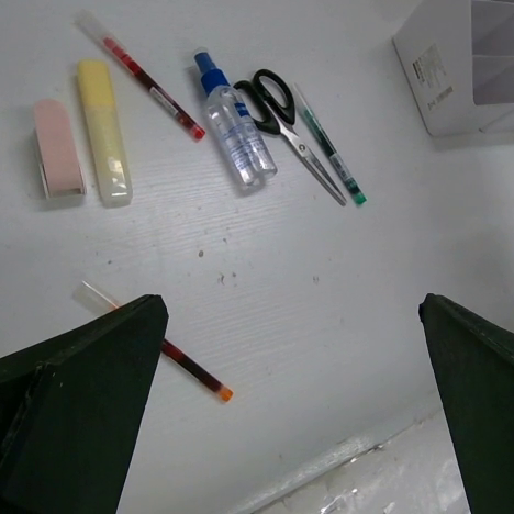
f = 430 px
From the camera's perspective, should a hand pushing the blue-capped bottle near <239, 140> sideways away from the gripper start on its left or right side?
right

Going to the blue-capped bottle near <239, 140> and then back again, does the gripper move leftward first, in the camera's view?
yes

